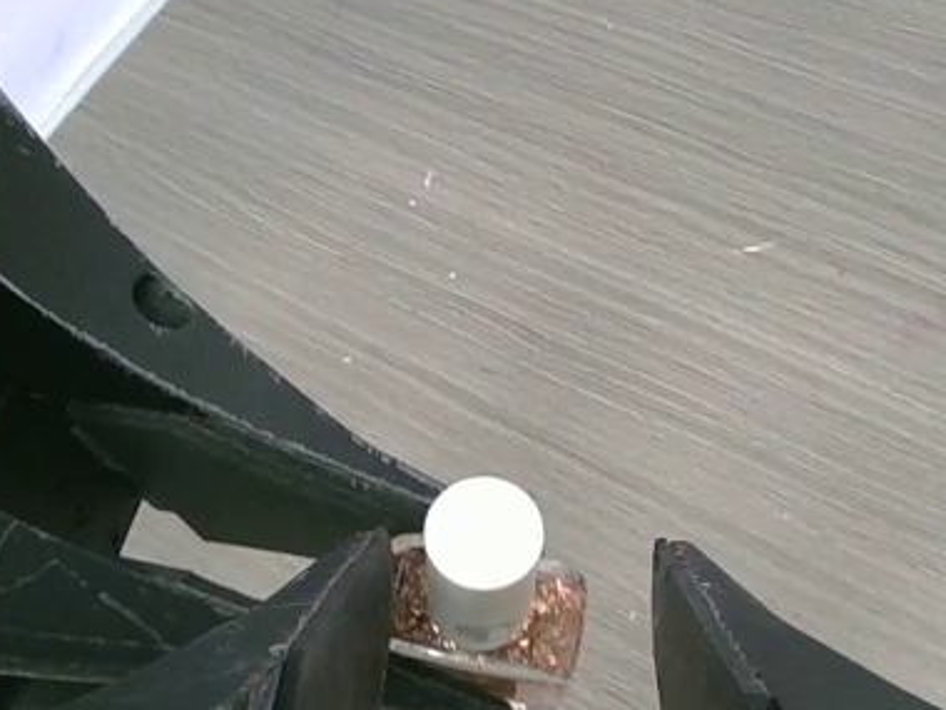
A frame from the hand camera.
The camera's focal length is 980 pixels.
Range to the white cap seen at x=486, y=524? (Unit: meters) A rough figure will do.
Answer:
0.13 meters
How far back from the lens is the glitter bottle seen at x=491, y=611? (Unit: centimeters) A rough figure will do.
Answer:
13 centimeters
